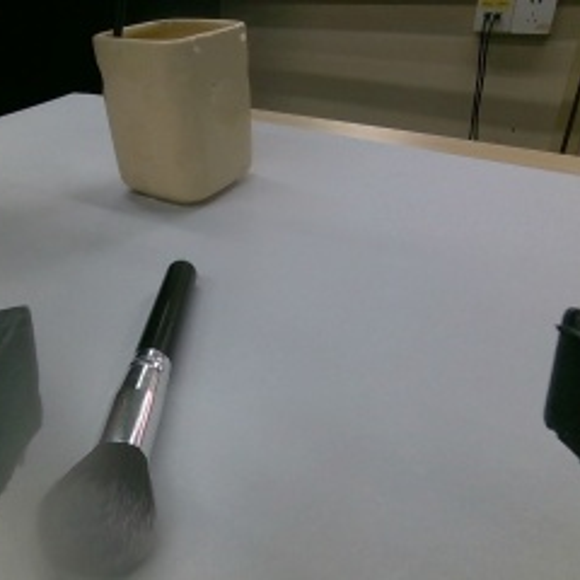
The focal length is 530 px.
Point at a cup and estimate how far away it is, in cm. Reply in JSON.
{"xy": [175, 64], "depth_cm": 31.0}
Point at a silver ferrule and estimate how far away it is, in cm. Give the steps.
Pixel: (136, 414)
Edge pixels: (119, 392), (160, 405)
Span in pixels = √((160 - 119)² + (405 - 392)²) = 43 px
Real span ≈ 1.7 cm
Depth = focal length × real span / span in pixels = 530 × 1.7 / 43 = 21.0 cm
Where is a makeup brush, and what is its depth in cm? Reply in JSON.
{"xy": [95, 518], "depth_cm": 16.0}
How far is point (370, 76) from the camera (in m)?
1.488
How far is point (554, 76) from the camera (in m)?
1.250
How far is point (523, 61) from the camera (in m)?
1.267
